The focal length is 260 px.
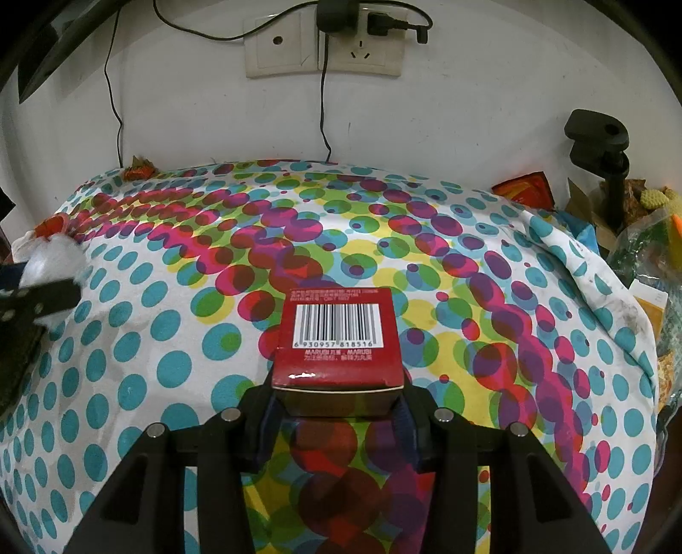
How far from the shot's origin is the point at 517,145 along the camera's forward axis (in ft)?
0.697

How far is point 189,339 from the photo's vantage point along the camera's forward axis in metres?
0.139

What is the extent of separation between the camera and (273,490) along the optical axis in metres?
0.090

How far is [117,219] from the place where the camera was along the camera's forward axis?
0.761 feet

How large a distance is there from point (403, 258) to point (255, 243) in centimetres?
11.2

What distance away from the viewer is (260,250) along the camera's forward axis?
0.615ft

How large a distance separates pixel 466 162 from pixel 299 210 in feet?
0.670

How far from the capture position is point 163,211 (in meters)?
0.232

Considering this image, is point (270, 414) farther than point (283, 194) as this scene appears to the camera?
No

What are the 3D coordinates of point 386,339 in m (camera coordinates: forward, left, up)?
(0.090, -0.018, -0.016)

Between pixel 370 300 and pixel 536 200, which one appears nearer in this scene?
pixel 370 300

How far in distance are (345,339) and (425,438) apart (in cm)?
4.3

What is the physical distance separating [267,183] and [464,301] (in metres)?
0.224

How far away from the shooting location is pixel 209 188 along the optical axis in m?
0.257

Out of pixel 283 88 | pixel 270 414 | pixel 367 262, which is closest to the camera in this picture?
pixel 270 414

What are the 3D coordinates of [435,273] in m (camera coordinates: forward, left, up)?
(0.174, -0.070, 0.015)

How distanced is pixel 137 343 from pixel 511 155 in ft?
1.311

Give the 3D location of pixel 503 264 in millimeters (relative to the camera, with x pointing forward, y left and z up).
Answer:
(183, -138, 25)

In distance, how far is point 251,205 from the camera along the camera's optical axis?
229 mm

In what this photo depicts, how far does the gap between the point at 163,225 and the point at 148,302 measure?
10.2 centimetres

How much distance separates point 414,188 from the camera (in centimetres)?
25.4

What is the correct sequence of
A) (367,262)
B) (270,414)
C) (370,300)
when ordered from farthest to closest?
(367,262) > (370,300) > (270,414)

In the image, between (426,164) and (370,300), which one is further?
(426,164)
